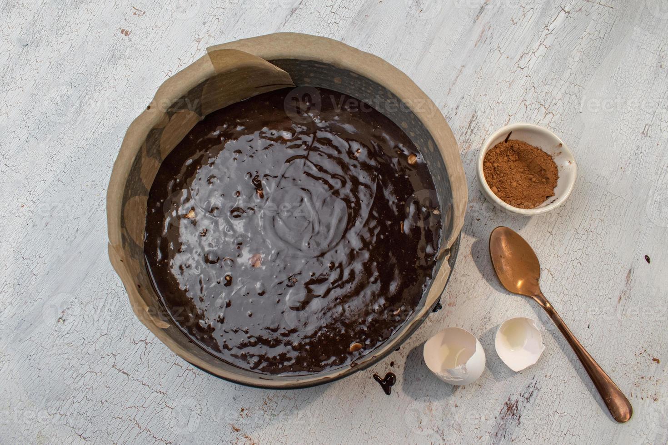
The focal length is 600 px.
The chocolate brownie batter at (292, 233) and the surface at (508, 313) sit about 6.8 in from each other.
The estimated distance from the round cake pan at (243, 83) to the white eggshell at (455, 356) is 9.3 in.
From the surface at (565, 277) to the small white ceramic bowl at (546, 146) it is 3.8 in.
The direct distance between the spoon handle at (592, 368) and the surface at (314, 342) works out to 8.0 in.
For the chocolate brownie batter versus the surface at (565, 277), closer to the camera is the chocolate brownie batter.
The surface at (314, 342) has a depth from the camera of 14.8 in.
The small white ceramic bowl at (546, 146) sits 17.0 in from the camera.
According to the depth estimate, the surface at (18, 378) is 16.8 in from the camera.
